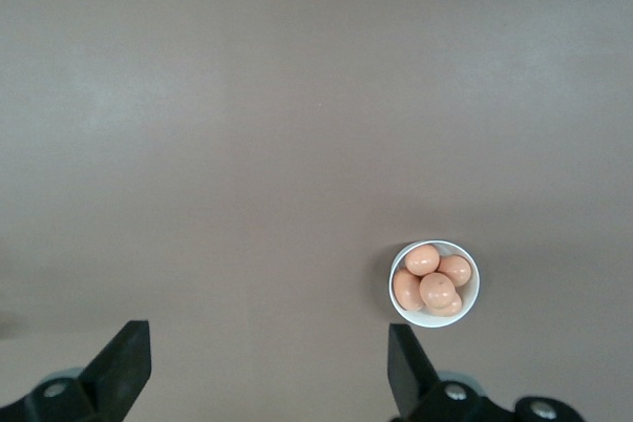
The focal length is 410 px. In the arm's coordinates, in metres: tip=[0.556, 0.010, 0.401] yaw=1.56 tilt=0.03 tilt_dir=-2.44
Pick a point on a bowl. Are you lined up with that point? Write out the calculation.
Bowl: pixel (421, 318)
Going straight down, the gripper lands at: (294, 200)
Gap right in the picture ≈ 0.166 m
Gap up in the picture ≈ -0.153 m
Picture right, in the arm's axes = (cos(yaw), sin(yaw)) = (cos(1.56), sin(1.56)) = (0.011, 1.000)
Picture up, in the arm's axes = (-sin(yaw), cos(yaw)) = (-1.000, 0.011)
Move = gap right · picture right + gap up · picture up = 0.166 · (0.011, 1.000) + (-0.153) · (-1.000, 0.011) = (0.155, 0.164) m
New position = tip + move = (0.556, 0.010) + (0.155, 0.164) = (0.711, 0.174) m
Distance to move = √(0.155² + 0.164²) = 0.226 m
Lined up (within 0.02 m)? 0.226 ≥ 0.02, so no
